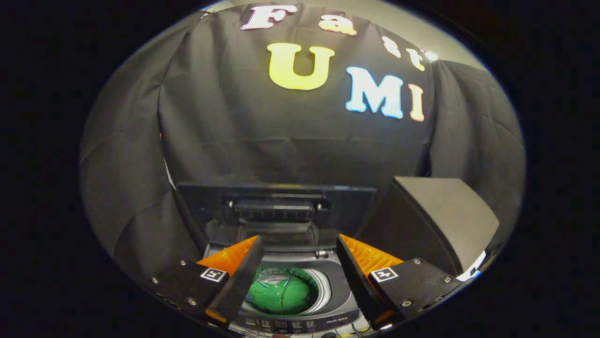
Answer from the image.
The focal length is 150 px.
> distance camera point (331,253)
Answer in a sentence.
Measured from the camera, point (331,253) is 359 mm away.
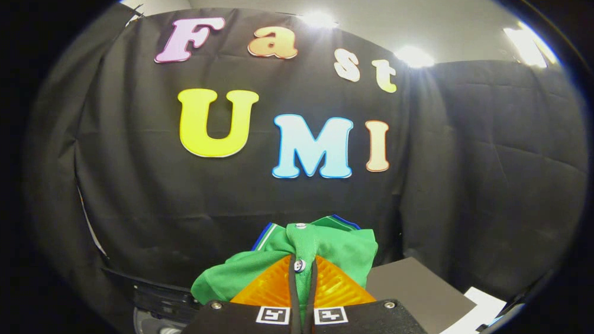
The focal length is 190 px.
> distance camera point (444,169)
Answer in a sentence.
Measured from the camera, point (444,169) is 818 mm away.
